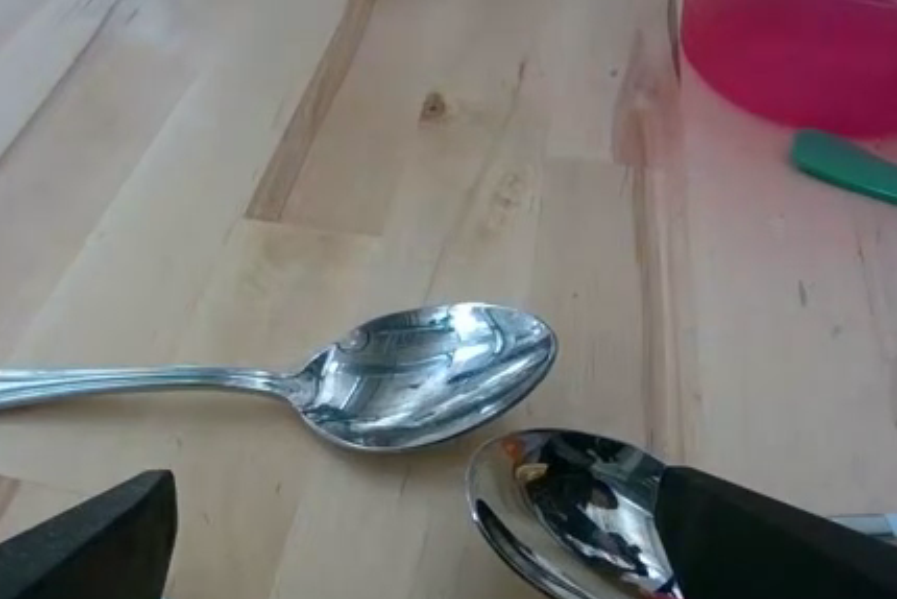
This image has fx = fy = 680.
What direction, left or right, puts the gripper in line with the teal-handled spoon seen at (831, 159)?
right

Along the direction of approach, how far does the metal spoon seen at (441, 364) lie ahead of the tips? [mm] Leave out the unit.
47

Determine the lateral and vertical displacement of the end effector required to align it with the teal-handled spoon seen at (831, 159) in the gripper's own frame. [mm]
right by 136 / up by 48

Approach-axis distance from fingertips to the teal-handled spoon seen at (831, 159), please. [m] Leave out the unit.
0.121

